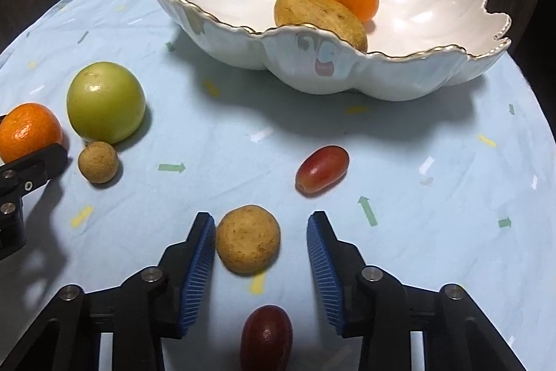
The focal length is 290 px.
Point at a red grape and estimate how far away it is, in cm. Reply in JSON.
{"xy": [266, 344], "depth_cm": 8.3}
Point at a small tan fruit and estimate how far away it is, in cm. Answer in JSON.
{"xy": [248, 238], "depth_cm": 10.4}
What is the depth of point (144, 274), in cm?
7.2
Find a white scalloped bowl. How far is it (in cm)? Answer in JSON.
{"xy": [349, 75], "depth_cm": 12.3}
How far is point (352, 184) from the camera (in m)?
0.139
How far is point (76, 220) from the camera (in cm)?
12.4
